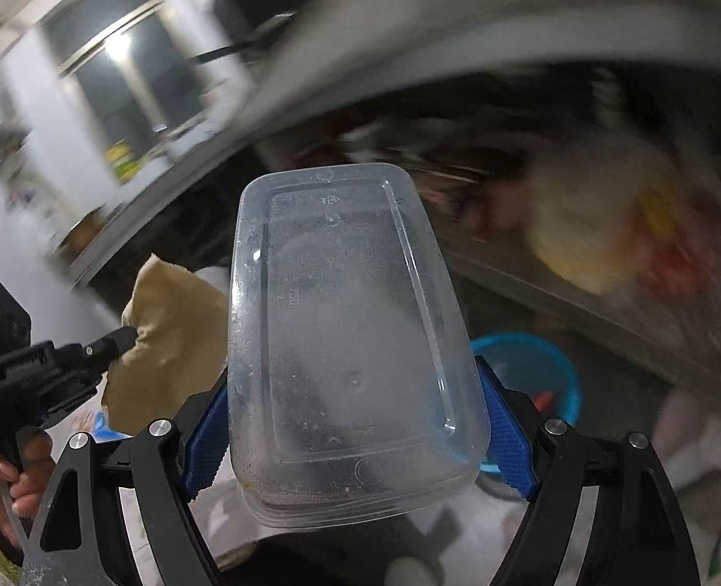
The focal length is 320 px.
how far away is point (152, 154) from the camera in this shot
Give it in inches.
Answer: 55.4 in or so.
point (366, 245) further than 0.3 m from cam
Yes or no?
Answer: No.
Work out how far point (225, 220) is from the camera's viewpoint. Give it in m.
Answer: 1.472 m from the camera.
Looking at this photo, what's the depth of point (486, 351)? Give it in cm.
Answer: It's 55.8 cm away.
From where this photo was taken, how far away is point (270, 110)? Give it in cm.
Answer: Around 52.1 cm.
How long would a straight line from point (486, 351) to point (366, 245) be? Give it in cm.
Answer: Close to 50.6 cm.
